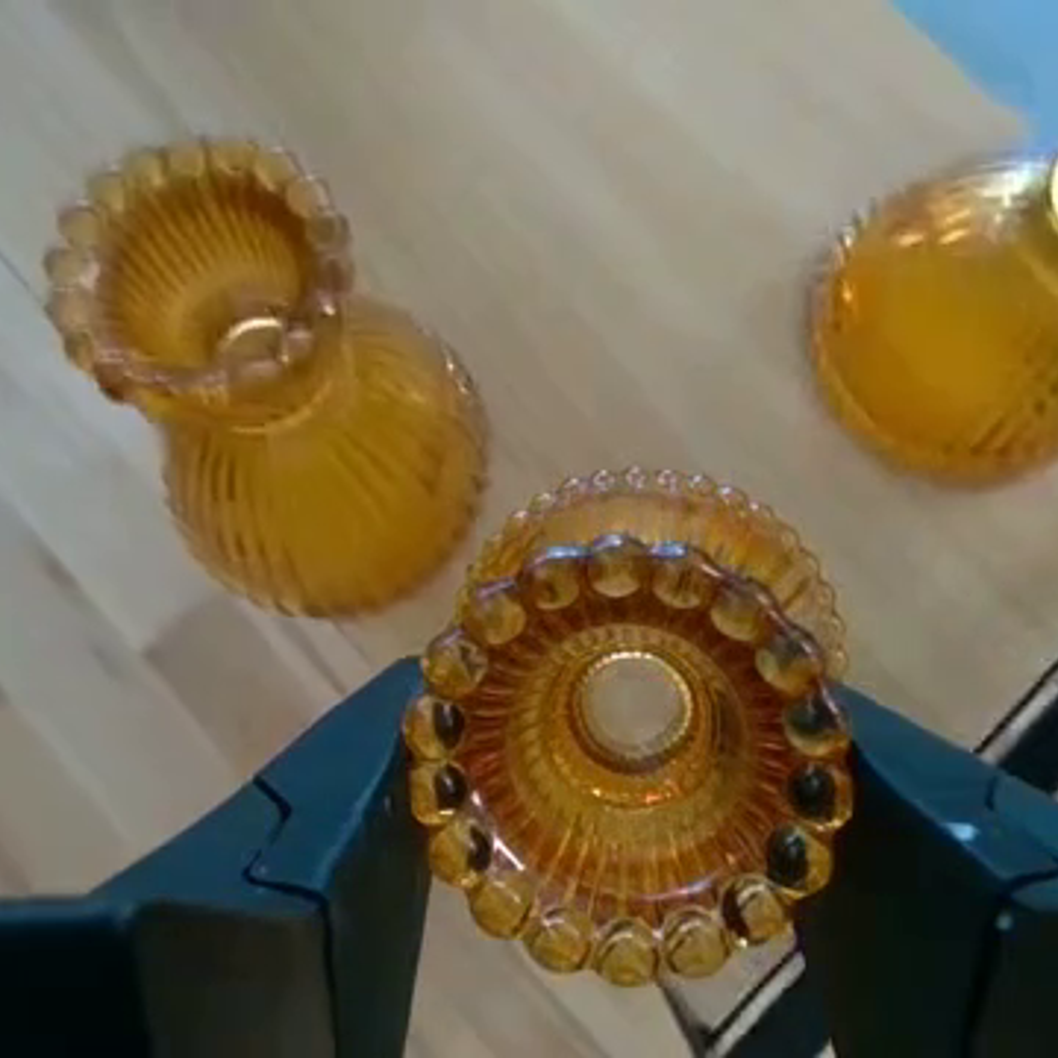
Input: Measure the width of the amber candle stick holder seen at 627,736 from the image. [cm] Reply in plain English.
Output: The width of the amber candle stick holder seen at 627,736 is 3.7 cm.
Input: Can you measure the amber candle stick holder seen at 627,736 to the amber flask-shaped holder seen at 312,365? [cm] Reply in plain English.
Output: The Euclidean distance from the amber candle stick holder seen at 627,736 to the amber flask-shaped holder seen at 312,365 measures 6.8 cm.
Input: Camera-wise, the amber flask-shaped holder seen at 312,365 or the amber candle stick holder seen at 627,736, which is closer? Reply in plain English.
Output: From the camera's viewpoint, the closer of the amber flask-shaped holder seen at 312,365 and the amber candle stick holder seen at 627,736 is the amber candle stick holder.
